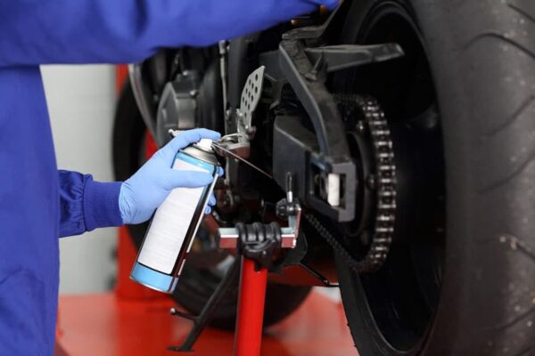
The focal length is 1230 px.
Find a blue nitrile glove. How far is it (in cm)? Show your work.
Position in the image: (161, 179)
Edge pixels: (120, 214), (215, 132)
Apparent span = √((215 − 120)² + (214 − 132)²) = 125 px
True span ≈ 18.5 cm
Depth = focal length × true span ÷ apparent span = 1230 × 18.5 ÷ 125 = 182.0 cm
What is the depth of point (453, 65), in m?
1.478
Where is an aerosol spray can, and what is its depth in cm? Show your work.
Position in the image: (175, 222)
Edge pixels: (150, 287), (209, 141)
Apparent span = √((209 − 150)² + (287 − 141)²) = 157 px
True span ≈ 23.1 cm
Depth = focal length × true span ÷ apparent span = 1230 × 23.1 ÷ 157 = 181.0 cm
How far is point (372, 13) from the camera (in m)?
1.667
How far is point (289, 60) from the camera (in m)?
1.690
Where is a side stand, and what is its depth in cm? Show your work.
Position in the image: (206, 309)
Edge pixels: (176, 351), (240, 261)
Apparent span = √((240 − 176)² + (351 − 261)²) = 110 px
True span ≈ 19.9 cm
Depth = focal length × true span ÷ apparent span = 1230 × 19.9 ÷ 110 = 222.5 cm
